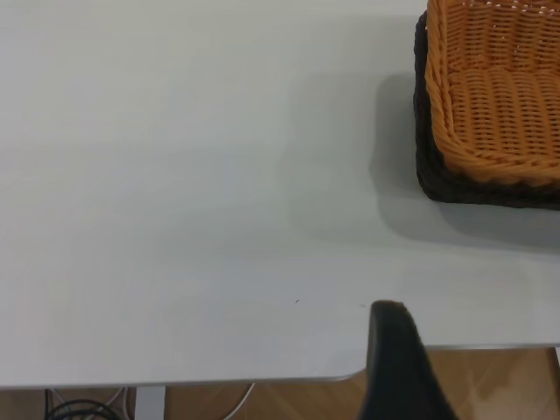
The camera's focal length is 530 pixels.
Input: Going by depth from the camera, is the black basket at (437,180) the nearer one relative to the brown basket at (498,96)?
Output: Yes.
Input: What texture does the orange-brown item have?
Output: It has a woven, wicker-like texture.
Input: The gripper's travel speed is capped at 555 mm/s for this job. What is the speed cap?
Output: 555 mm/s
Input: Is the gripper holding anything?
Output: No, the gripper doesn't appear to be holding anything.
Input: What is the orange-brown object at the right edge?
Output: A wicker basket
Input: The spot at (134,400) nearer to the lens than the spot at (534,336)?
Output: No.
